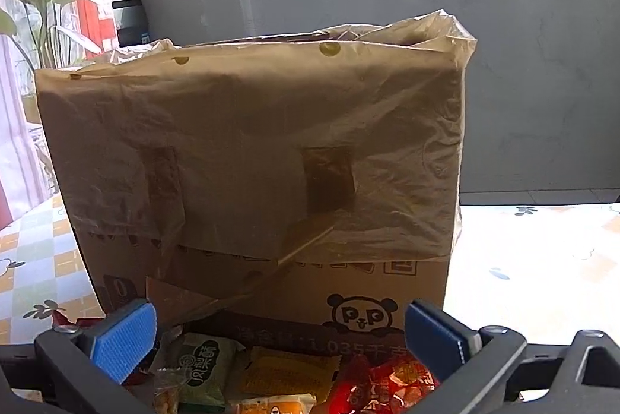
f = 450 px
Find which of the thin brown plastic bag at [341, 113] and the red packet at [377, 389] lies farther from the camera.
red packet
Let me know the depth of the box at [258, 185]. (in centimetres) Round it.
26
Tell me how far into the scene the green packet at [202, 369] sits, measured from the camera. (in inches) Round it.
12
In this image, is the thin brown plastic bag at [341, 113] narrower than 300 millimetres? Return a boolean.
true
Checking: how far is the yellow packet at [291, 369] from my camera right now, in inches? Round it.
12
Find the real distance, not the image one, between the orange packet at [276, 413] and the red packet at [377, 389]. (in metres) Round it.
0.07
